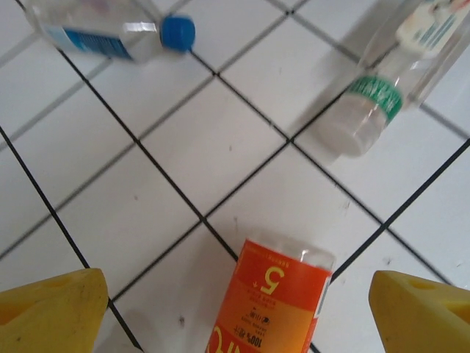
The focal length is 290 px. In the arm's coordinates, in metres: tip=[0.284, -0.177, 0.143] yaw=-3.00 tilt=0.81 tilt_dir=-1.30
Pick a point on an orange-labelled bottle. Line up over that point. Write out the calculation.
Orange-labelled bottle: pixel (275, 298)
Where the gripper would land: (254, 282)
Error right in the image ≈ 0.011 m
Error up in the image ≈ -0.009 m
Image right, in the arm's axes = (cos(yaw), sin(yaw)) = (cos(-3.00), sin(-3.00)) = (-0.990, -0.141)
Image up, in the arm's axes = (-sin(yaw), cos(yaw)) = (0.141, -0.990)
Move = error right × image right + error up × image up = 0.011 × (-0.990, -0.141) + (-0.009) × (0.141, -0.990) = (-0.012, 0.007) m
Target = tip + move = (0.284, -0.177) + (-0.012, 0.007) = (0.272, -0.170) m
Length of the move = √((-0.012)² + 0.007²) = 0.014 m
Lined up already (within 0.02 m)? 0.014 < 0.02, so yes
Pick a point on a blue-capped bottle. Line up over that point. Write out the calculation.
Blue-capped bottle: pixel (103, 25)
Where the gripper would land: (254, 282)
Error right in the image ≈ -0.136 m
Error up in the image ≈ 0.222 m
Image right, in the arm's axes = (cos(yaw), sin(yaw)) = (cos(-3.00), sin(-3.00)) = (-0.990, -0.141)
Image up, in the arm's axes = (-sin(yaw), cos(yaw)) = (0.141, -0.990)
Move = error right × image right + error up × image up = -0.136 × (-0.990, -0.141) + 0.222 × (0.141, -0.990) = (0.166, -0.201) m
Target = tip + move = (0.284, -0.177) + (0.166, -0.201) = (0.450, -0.378) m
Length of the move = √(0.166² + (-0.201)²) = 0.261 m
Lined up already (within 0.02 m)? 0.261 ≥ 0.02, so no
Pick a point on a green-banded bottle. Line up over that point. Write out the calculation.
Green-banded bottle: pixel (382, 96)
Where the gripper would land: (254, 282)
Error right in the image ≈ 0.090 m
Error up in the image ≈ 0.120 m
Image right, in the arm's axes = (cos(yaw), sin(yaw)) = (cos(-3.00), sin(-3.00)) = (-0.990, -0.141)
Image up, in the arm's axes = (-sin(yaw), cos(yaw)) = (0.141, -0.990)
Move = error right × image right + error up × image up = 0.090 × (-0.990, -0.141) + 0.120 × (0.141, -0.990) = (-0.072, -0.131) m
Target = tip + move = (0.284, -0.177) + (-0.072, -0.131) = (0.212, -0.308) m
Length of the move = √((-0.072)² + (-0.131)²) = 0.149 m
Lined up already (within 0.02 m)? 0.149 ≥ 0.02, so no
